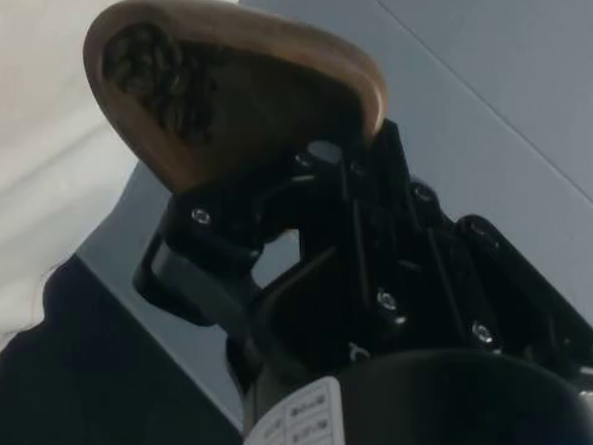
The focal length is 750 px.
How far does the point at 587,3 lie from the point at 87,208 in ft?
2.342

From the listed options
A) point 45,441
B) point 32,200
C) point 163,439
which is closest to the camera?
point 32,200

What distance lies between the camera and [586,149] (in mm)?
1062

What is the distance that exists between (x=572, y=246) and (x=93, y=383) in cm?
85.0

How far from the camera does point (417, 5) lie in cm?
109.8

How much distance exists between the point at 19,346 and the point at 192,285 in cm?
129.0

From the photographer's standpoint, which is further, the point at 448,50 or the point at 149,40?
the point at 448,50

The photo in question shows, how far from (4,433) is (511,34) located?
1.007 metres

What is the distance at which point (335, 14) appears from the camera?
3.753 feet

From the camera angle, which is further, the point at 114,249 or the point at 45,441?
the point at 114,249

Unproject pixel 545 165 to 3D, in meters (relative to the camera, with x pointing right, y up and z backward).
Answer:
(0.347, 0.079, -1.086)

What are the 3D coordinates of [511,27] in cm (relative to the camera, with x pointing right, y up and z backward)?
(29.2, 26.4, -106.1)

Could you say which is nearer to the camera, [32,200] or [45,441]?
[32,200]

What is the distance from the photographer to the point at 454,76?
110.4cm

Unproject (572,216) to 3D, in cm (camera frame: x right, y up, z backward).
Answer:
(38.6, 0.7, -108.8)

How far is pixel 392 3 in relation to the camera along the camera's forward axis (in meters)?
1.109

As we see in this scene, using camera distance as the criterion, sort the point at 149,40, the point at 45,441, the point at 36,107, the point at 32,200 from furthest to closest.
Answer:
the point at 45,441 > the point at 32,200 > the point at 36,107 > the point at 149,40

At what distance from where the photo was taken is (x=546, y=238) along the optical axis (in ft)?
3.632

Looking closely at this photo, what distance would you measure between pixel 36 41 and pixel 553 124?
79.9cm

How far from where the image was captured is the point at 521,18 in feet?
3.455

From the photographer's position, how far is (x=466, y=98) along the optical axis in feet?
3.621

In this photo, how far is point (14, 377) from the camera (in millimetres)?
1301

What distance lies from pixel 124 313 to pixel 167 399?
191 millimetres
